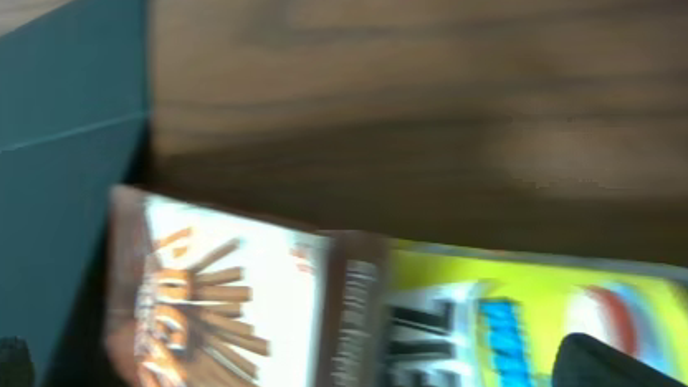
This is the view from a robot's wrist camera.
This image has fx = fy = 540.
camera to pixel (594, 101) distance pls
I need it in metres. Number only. 0.154
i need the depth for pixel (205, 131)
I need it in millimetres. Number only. 228
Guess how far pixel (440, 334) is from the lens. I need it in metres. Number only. 0.144
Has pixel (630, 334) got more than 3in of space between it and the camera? Yes
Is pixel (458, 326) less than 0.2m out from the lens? Yes
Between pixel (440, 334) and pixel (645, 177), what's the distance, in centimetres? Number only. 6.7
